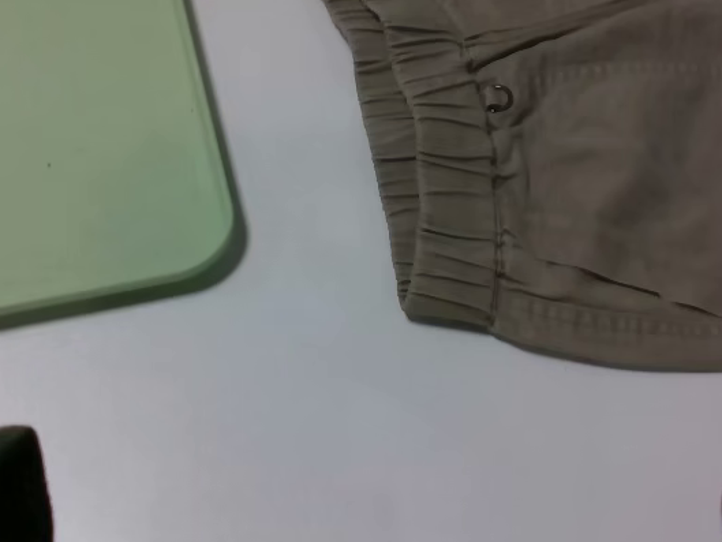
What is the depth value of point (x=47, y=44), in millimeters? 456 mm
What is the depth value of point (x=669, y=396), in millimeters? 380 mm
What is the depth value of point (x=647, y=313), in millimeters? 398 mm
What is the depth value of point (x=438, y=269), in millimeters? 389 mm
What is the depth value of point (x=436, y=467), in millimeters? 355 mm
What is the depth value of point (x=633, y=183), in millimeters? 429 mm
